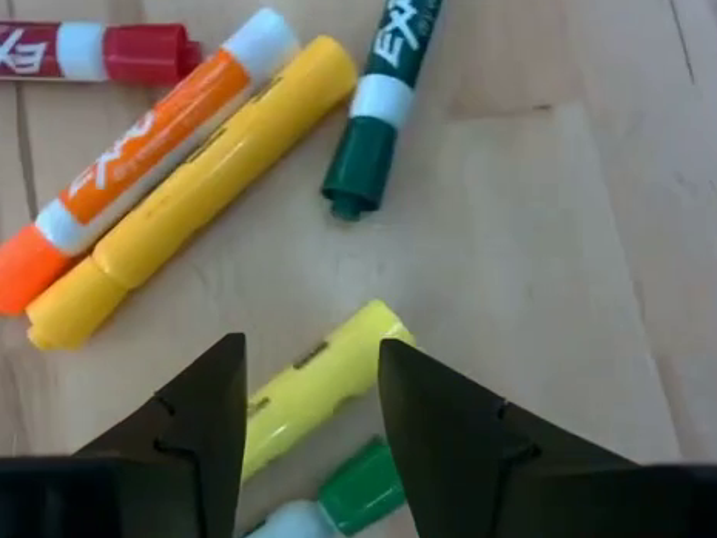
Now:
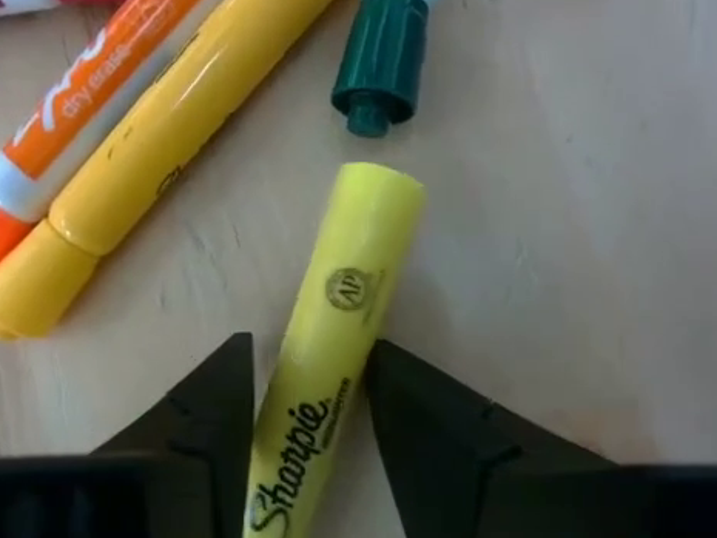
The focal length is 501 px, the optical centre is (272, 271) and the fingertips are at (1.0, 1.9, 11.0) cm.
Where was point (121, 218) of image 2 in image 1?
[150, 262]
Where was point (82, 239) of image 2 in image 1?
[118, 275]
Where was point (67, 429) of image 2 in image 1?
[86, 427]
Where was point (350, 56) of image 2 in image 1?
[338, 162]
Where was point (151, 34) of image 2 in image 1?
[188, 122]
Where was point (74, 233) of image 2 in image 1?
[112, 270]
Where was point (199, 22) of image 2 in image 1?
[226, 118]
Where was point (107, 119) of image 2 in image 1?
[146, 183]
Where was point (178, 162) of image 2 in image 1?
[199, 223]
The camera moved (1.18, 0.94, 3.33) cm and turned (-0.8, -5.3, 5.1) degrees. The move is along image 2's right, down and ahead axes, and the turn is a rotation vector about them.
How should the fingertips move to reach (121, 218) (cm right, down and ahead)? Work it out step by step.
Same point in image 1: (150, 262)
Lens distortion: small
Corrected for the turn = (150, 262) rotated by (0.8, 5.3, -5.1) degrees = (197, 264)
Shift in x = 197 - 121 = 76 px
Pixels from centre = 197 - 272 = -75 px
Depth = (focal length · move right - pixels from centre · move ahead) / shift = (501 · 1.18 - (-75) · 3.33) / 76 = (591.18 - (-249.75)) / 76 = 840.93 / 76 = 11.1 cm
Right of the camera = (x - centre x) · depth / focal length = (121 - 272) · 11.1 / 501 = -3.3 cm
Down from the camera = (y - centre y) · depth / focal length = (218 - 271) · 11.1 / 501 = -1.2 cm
Offset = (right, down, depth) - fingertips = (-3.3, -1.2, 11.1) - (1.0, 1.9, 11.0) = (-4.3, -3.1, 0.1) cm
If I closed now, would that point be between the fingertips? no
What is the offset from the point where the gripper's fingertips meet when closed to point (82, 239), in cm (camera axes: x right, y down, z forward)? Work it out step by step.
Same point in image 1: (118, 275)
Lens distortion: small
Corrected for the turn = (118, 275) rotated by (0.8, 5.3, -5.1) degrees = (168, 279)
Shift in x = 168 - 82 = 86 px
Pixels from centre = 168 - 272 = -104 px
Depth = (focal length · move right - pixels from centre · move ahead) / shift = (501 · 1.18 - (-104) · 3.33) / 86 = (591.18 - (-346.32)) / 86 = 937.5 / 86 = 10.9 cm
Right of the camera = (x - centre x) · depth / focal length = (82 - 272) · 10.9 / 501 = -4.1 cm
Down from the camera = (y - centre y) · depth / focal length = (239 - 271) · 10.9 / 501 = -0.7 cm
Offset = (right, down, depth) - fingertips = (-4.1, -0.7, 10.9) - (1.0, 1.9, 11.0) = (-5.1, -2.6, -0.1) cm
If I closed now, would that point be between the fingertips? no
